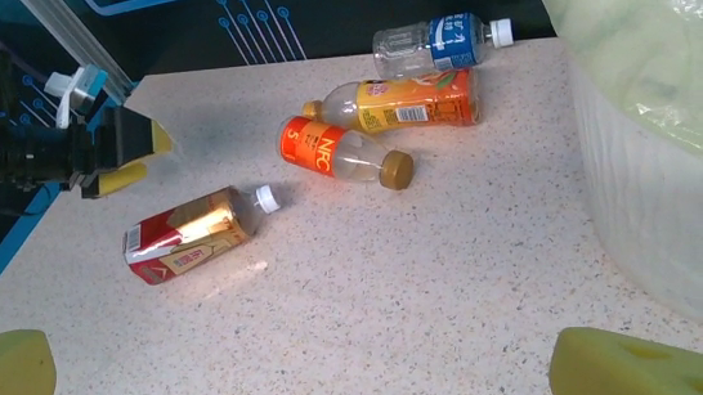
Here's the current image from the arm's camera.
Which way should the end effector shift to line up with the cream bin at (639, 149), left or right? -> right
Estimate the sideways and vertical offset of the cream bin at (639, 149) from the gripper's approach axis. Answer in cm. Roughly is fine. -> 18 centimeters to the right / 4 centimeters down
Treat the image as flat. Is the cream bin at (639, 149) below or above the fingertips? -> above
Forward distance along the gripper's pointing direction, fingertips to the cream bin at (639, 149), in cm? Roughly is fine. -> about 17 centimeters
